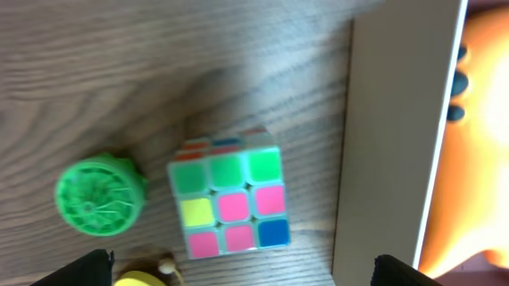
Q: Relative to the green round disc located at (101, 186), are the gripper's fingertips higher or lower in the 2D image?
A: Lower
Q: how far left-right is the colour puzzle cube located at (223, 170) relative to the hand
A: Left by 0.4 inches
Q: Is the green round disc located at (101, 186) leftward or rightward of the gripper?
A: Left
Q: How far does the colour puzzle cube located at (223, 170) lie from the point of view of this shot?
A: About 5.7 inches
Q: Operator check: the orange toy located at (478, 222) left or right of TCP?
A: Right
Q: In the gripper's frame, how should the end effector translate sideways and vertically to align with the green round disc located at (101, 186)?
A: Left by 3.5 inches and down by 0.8 inches
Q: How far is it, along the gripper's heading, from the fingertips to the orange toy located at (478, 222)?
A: About 2.1 inches
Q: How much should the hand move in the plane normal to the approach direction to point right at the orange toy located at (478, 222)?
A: Right by 4.9 inches and down by 0.9 inches
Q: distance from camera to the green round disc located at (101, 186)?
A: About 7.1 inches
